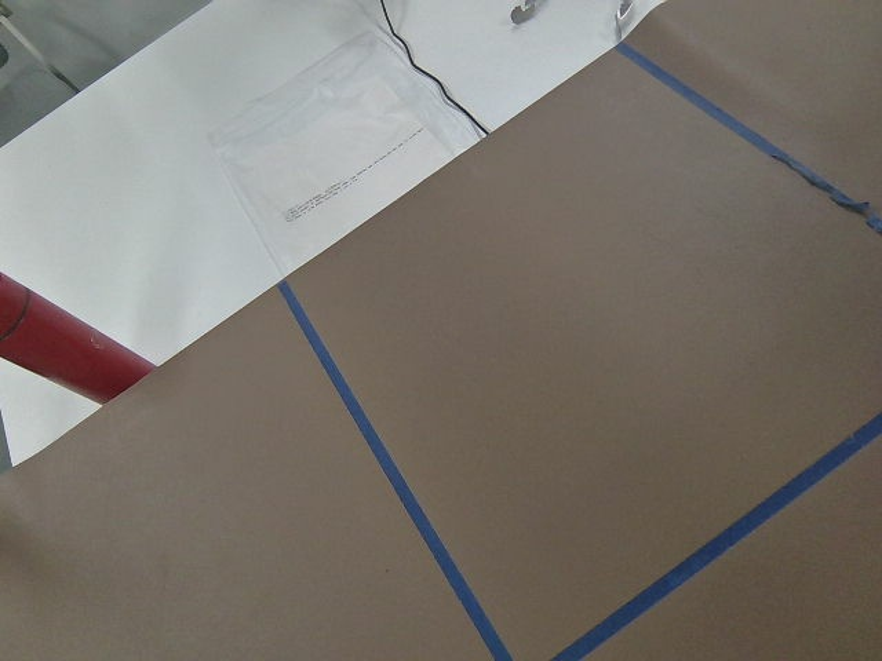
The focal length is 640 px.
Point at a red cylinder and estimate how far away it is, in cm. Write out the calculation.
Position in the image: (44, 338)
Edges: (44, 376), (78, 319)
Size in the image = √((78 - 44)² + (376 - 319)²) = 66 px
Real size ≈ 6.0 cm
Depth = focal length × real size / size in the image = 640 × 6.0 / 66 = 58.2 cm
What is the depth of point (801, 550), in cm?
39.5
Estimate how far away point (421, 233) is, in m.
0.586
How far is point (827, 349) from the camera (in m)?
0.443
